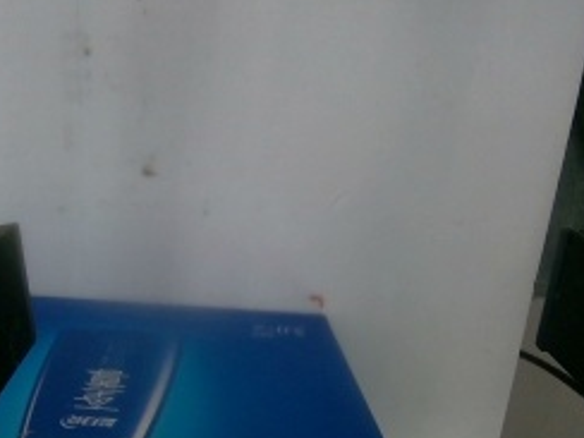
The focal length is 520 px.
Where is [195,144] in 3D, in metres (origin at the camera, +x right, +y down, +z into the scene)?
(-0.059, -0.044, 0.308)

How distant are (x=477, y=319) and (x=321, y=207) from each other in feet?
0.44

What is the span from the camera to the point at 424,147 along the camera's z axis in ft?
1.08

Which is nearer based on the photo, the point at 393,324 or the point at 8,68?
the point at 8,68

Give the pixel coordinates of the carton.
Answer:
(204, 400)

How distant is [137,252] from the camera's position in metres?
0.32

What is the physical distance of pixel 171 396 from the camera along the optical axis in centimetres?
23.3

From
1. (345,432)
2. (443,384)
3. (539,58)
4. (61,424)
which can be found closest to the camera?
(61,424)

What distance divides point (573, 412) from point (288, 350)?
3.772 ft

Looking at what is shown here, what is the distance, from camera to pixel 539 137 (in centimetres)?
33.9

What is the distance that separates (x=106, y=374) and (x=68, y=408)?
1.20 inches

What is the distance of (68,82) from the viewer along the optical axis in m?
0.29

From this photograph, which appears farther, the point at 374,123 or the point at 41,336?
the point at 374,123

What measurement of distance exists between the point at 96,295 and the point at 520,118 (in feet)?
0.94

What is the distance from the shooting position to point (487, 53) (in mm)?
322

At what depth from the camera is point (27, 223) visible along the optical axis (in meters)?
0.30

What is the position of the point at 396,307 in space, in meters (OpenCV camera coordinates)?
(0.068, 0.059, 0.353)

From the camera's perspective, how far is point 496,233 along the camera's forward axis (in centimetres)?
35.1
